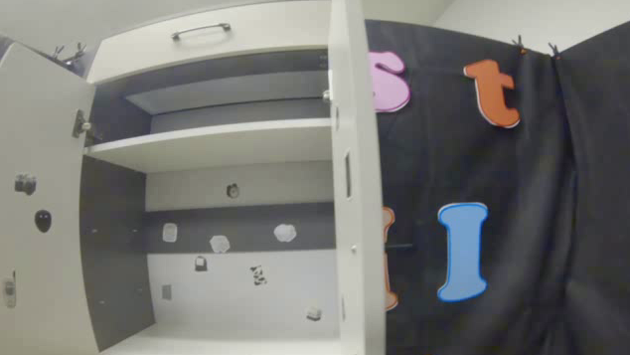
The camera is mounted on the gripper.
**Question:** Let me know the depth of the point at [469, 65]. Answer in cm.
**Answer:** 89.1 centimeters

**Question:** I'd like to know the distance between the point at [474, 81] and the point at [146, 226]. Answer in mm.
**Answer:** 1069 millimeters

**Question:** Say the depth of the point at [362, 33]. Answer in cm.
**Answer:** 23.8 centimeters

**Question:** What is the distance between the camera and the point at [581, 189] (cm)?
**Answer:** 77.3 centimeters

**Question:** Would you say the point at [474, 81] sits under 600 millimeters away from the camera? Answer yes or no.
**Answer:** no

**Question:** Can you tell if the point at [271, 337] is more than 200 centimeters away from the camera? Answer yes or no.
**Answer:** no

